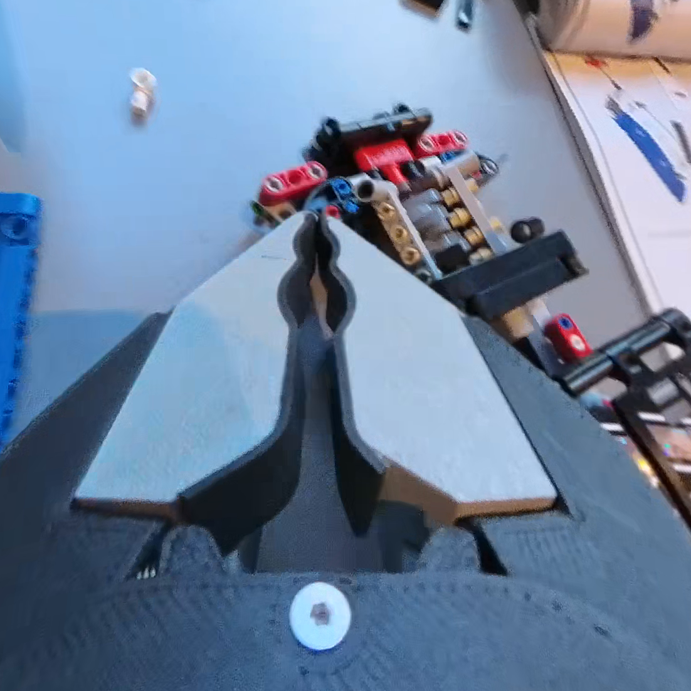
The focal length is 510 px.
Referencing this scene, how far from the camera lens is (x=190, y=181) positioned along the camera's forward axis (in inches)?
6.84

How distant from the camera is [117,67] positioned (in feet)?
0.57

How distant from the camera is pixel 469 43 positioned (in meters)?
0.25

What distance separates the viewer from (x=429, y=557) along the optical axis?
6.3 centimetres

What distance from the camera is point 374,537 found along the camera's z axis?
16.7cm

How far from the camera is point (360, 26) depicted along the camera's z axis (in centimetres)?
22.4

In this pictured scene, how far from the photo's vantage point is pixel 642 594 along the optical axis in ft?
0.20

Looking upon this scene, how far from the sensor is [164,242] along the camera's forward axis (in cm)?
16.5

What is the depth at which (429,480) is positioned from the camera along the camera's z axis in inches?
2.79
